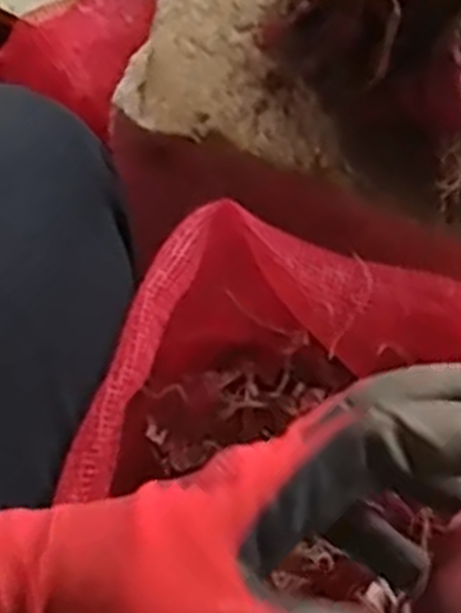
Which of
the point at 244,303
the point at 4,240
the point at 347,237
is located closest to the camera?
the point at 4,240

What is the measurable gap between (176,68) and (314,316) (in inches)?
7.84

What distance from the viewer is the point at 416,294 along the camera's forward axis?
1.777ft

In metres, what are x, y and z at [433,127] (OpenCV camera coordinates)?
(0.112, -0.099, 0.540)

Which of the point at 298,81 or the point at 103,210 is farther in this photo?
the point at 298,81

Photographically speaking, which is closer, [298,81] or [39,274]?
[39,274]

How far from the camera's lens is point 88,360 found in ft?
1.518

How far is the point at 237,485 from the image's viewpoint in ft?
0.994

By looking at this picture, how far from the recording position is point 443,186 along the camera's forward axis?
1.736 feet

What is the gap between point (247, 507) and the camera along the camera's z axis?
0.978 ft

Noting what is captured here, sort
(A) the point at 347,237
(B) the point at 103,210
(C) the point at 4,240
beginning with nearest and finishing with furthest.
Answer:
(C) the point at 4,240 < (B) the point at 103,210 < (A) the point at 347,237

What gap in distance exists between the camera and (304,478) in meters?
0.298

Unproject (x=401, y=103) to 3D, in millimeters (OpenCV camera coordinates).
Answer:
(98, -116, 559)

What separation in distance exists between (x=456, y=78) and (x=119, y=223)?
19.6 centimetres

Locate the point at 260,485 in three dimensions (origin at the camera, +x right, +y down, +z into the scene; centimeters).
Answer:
(0.9, 5.5, 30.2)

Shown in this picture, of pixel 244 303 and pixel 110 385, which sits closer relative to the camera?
pixel 110 385

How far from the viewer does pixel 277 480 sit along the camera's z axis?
30.2cm

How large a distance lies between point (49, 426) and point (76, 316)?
5.2cm

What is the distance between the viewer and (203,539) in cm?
29.2

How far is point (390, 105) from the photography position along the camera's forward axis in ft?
1.858

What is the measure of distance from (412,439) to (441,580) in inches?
1.81

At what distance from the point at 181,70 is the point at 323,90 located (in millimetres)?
93

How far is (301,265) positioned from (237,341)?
9.4 cm
